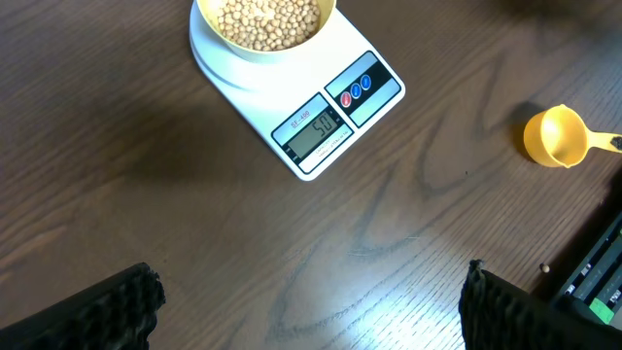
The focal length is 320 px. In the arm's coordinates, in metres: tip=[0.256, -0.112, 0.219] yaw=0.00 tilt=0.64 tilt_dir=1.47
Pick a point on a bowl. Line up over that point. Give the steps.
Bowl: pixel (251, 54)
Going straight down, the gripper lands at: (293, 249)
Offset right in the image ~ -0.042 m
Offset up in the image ~ 0.166 m
Image right, in the arm's axes = (cos(yaw), sin(yaw)) = (cos(0.00), sin(0.00)) = (1.000, 0.000)
Image up, in the arm's axes = (-sin(yaw), cos(yaw)) = (0.000, 1.000)
Move = offset right * image right + offset up * image up = -0.042 * (1.000, 0.000) + 0.166 * (0.000, 1.000) = (-0.042, 0.166) m
Target = tip + move = (0.256, -0.112) + (-0.042, 0.166) = (0.214, 0.054) m
Length of the move = sqrt((-0.042)**2 + 0.166**2) = 0.171 m
Lined up already (within 0.02 m)? 0.171 >= 0.02, so no
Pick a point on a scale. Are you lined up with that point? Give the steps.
Scale: pixel (312, 98)
Going straight down, the gripper lands at: (293, 249)
Offset right in the image ~ 0.015 m
Offset up in the image ~ 0.151 m
Image right, in the arm's axes = (cos(yaw), sin(yaw)) = (cos(0.00), sin(0.00)) = (1.000, 0.000)
Image up, in the arm's axes = (-sin(yaw), cos(yaw)) = (0.000, 1.000)
Move = offset right * image right + offset up * image up = 0.015 * (1.000, 0.000) + 0.151 * (0.000, 1.000) = (0.015, 0.151) m
Target = tip + move = (0.256, -0.112) + (0.015, 0.151) = (0.271, 0.039) m
Length of the move = sqrt(0.015**2 + 0.151**2) = 0.152 m
Lined up (within 0.02 m)? 0.152 >= 0.02, so no
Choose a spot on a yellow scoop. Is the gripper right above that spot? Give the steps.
Yellow scoop: pixel (560, 139)
Going straight down, the gripper lands at: (293, 249)
Offset right in the image ~ 0.296 m
Offset up in the image ~ 0.123 m
Image right, in the arm's axes = (cos(yaw), sin(yaw)) = (cos(0.00), sin(0.00)) = (1.000, 0.000)
Image up, in the arm's axes = (-sin(yaw), cos(yaw)) = (0.000, 1.000)
Move = offset right * image right + offset up * image up = 0.296 * (1.000, 0.000) + 0.123 * (0.000, 1.000) = (0.296, 0.123) m
Target = tip + move = (0.256, -0.112) + (0.296, 0.123) = (0.552, 0.011) m
Length of the move = sqrt(0.296**2 + 0.123**2) = 0.321 m
Lined up (within 0.02 m)? 0.321 >= 0.02, so no
